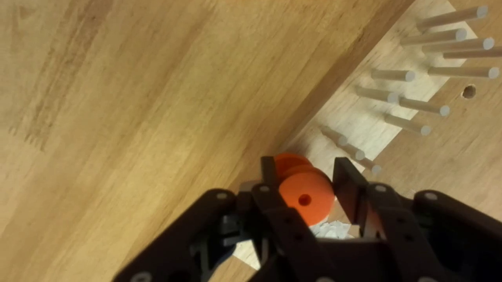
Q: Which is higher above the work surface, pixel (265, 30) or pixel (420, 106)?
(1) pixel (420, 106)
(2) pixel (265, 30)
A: 1
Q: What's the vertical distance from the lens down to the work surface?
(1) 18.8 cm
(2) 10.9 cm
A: 1
